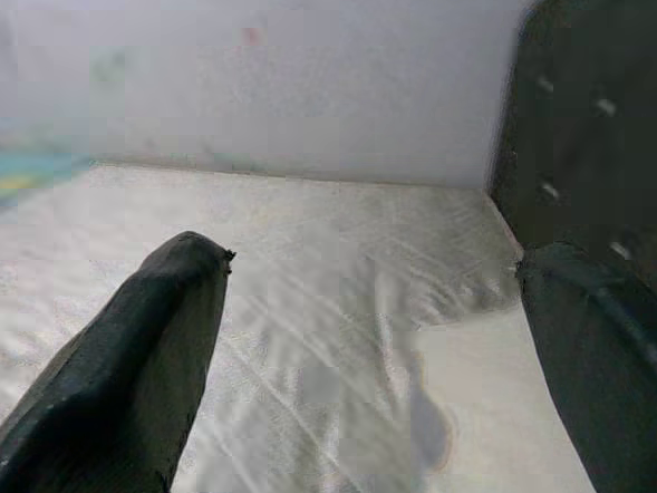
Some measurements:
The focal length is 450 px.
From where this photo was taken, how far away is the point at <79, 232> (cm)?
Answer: I'd say 98.1 centimetres.
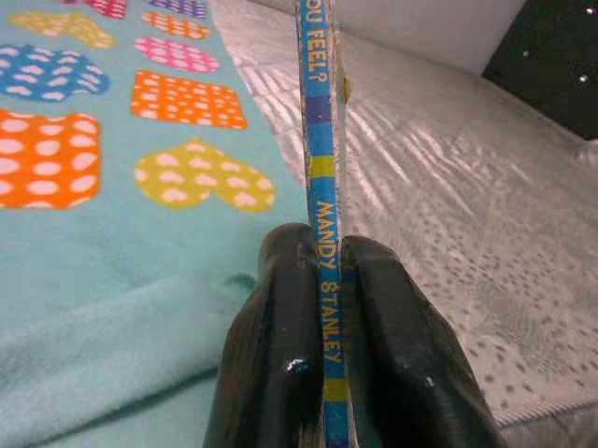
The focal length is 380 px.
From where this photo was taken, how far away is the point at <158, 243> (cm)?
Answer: I'd say 26.5 centimetres.
